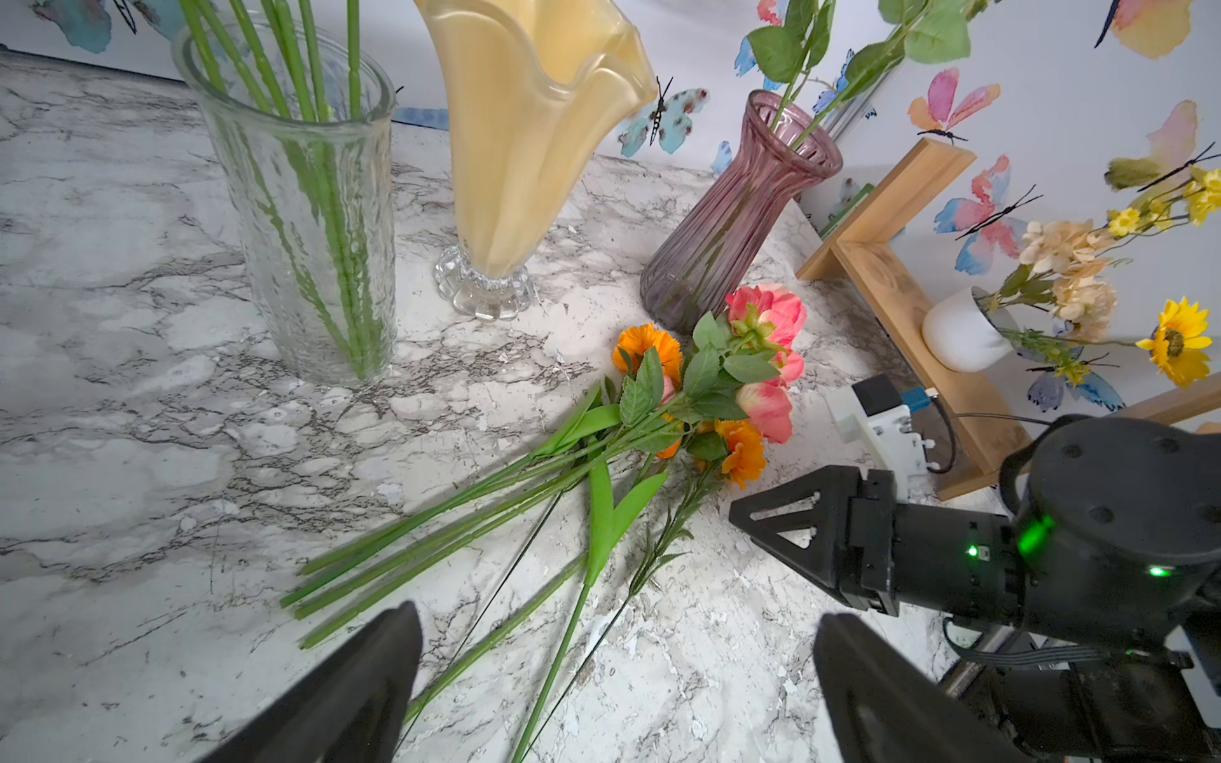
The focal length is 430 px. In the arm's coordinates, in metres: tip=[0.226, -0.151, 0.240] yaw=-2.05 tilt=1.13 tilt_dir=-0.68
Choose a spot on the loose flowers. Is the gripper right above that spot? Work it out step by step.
Loose flowers: pixel (660, 423)
Where the gripper would land: (469, 683)
Error right in the picture ~ 0.122 m
Error up in the picture ~ 0.181 m
Picture right, in the arm's axes = (cos(yaw), sin(yaw)) = (cos(-2.05), sin(-2.05)) = (-0.461, -0.887)
Picture up, in the arm's axes = (-sin(yaw), cos(yaw)) = (0.887, -0.461)
Move = error right * picture right + error up * picture up = 0.122 * (-0.461, -0.887) + 0.181 * (0.887, -0.461) = (0.104, -0.192) m
Target = tip + move = (0.226, -0.151) + (0.104, -0.192) = (0.330, -0.343) m
Distance to move = sqrt(0.104**2 + (-0.192)**2) = 0.218 m
Lined up (within 0.02 m)? 0.218 >= 0.02, so no
